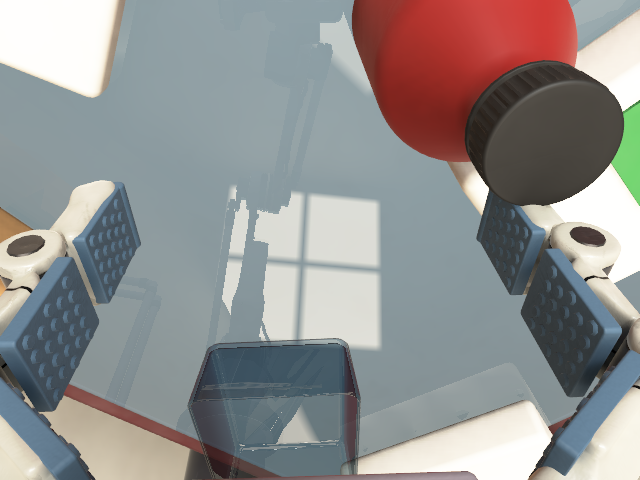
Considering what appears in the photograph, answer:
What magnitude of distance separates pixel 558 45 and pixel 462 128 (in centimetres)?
3.5

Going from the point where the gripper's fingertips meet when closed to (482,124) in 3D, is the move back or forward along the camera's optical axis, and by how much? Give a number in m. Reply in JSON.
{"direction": "back", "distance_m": 0.028}

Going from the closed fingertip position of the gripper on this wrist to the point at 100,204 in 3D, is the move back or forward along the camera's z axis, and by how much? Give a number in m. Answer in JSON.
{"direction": "back", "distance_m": 0.019}

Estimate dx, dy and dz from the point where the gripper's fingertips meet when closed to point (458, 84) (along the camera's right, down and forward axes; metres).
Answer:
(0.043, -0.035, -0.008)

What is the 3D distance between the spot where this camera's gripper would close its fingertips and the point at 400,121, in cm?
5.0

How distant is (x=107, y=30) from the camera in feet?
0.722

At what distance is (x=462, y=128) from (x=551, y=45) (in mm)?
32

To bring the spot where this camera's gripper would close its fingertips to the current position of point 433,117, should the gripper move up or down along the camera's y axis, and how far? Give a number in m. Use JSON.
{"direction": "up", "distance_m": 0.029}

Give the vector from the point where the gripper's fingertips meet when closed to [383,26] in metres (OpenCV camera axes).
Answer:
(0.025, -0.064, 0.018)

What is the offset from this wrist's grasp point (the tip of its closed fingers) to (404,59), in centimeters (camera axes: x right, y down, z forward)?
(3.0, -4.8, 0.6)

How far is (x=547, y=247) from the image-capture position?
0.115 metres

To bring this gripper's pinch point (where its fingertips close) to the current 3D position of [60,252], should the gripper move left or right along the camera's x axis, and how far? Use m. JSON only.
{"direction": "left", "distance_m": 0.057}

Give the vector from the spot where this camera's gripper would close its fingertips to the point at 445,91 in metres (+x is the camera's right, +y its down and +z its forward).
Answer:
(0.040, -0.035, -0.004)

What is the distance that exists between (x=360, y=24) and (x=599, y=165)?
4.99 inches

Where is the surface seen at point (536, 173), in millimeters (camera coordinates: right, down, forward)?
(54, -17, 115)

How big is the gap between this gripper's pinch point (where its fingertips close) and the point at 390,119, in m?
0.051

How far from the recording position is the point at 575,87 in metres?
0.102

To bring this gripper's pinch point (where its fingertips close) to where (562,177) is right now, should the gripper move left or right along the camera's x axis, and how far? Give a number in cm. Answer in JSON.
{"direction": "right", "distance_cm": 6.4}

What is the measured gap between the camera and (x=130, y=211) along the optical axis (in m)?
0.134

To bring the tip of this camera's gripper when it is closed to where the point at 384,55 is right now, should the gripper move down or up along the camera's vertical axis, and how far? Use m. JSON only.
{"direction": "up", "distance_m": 0.053}
